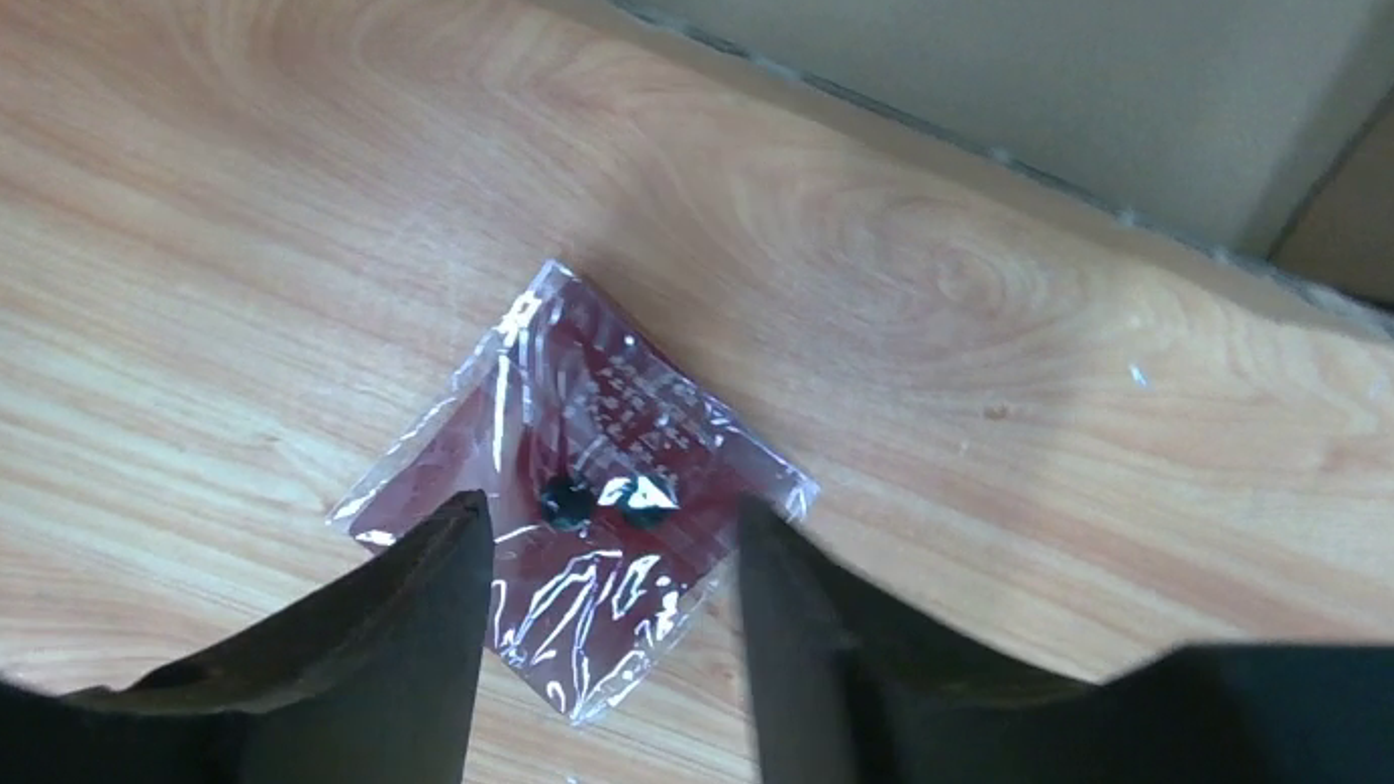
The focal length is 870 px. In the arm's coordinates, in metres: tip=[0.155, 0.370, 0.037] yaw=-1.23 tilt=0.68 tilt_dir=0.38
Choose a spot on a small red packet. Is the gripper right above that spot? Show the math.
Small red packet: at (613, 459)
Spot straight below the gripper: (587, 489)
Offset right in the image ~ 0.005 m
Offset up in the image ~ 0.006 m
Image right, in the arm's axes = (cos(yaw), sin(yaw)) = (cos(-1.23), sin(-1.23)) = (0.334, -0.942)
Image up, in the arm's axes = (-sin(yaw), cos(yaw)) = (0.942, 0.334)
Move = offset right * image right + offset up * image up = 0.005 * (0.334, -0.942) + 0.006 * (0.942, 0.334) = (0.007, -0.003) m
New position = tip + move = (0.155, 0.370) + (0.007, -0.003) = (0.162, 0.367) m
Distance to move = sqrt(0.007**2 + (-0.003)**2) = 0.008 m
Lined up (within 0.02 m)? 0.008 < 0.02, so yes
